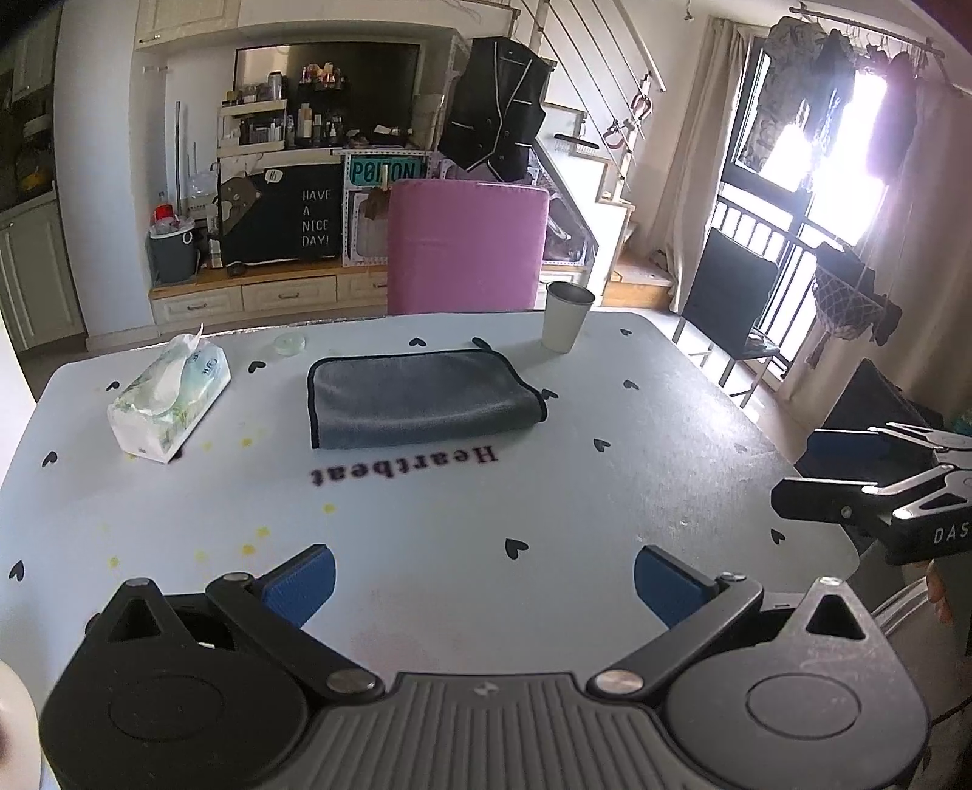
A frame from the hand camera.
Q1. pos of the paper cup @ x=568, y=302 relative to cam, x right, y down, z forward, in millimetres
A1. 134, -221, 685

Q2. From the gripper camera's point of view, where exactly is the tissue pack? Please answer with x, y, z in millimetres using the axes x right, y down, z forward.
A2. -380, -35, 427

